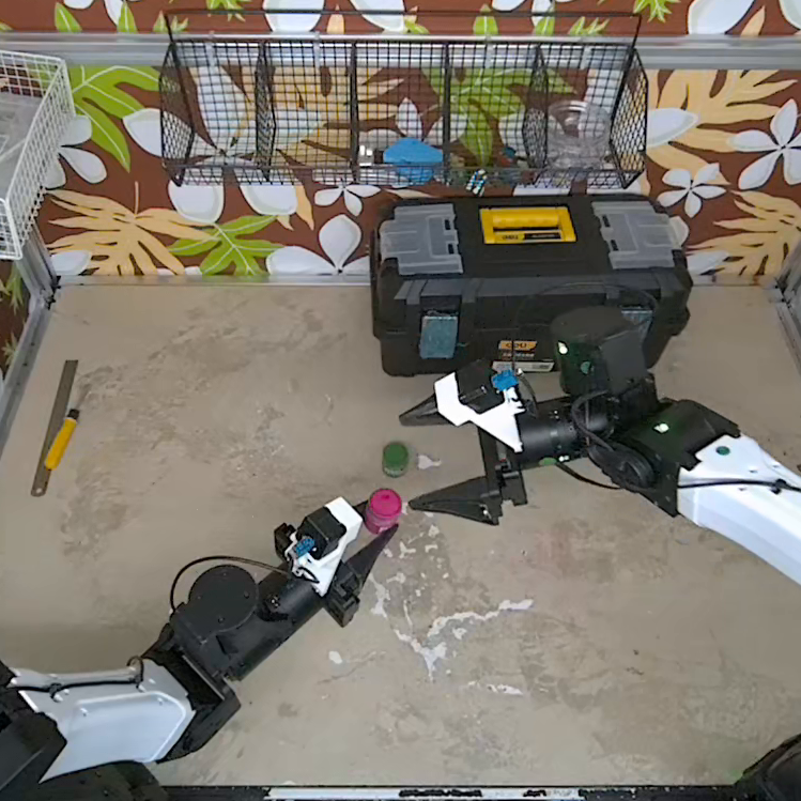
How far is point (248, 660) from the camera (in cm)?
68.7
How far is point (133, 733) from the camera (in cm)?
57.4
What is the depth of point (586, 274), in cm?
99.6
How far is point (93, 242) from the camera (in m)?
1.220
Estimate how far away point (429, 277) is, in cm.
99.2
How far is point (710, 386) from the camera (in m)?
1.110
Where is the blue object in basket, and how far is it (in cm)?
(418, 160), 95.9 cm
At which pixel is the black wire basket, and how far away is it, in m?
(359, 99), 0.991 m
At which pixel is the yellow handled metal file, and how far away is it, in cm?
(66, 421), 105.6 cm
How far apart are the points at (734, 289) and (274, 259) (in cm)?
74.1
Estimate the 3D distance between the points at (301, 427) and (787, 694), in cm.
64.7
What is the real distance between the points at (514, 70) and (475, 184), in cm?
14.5
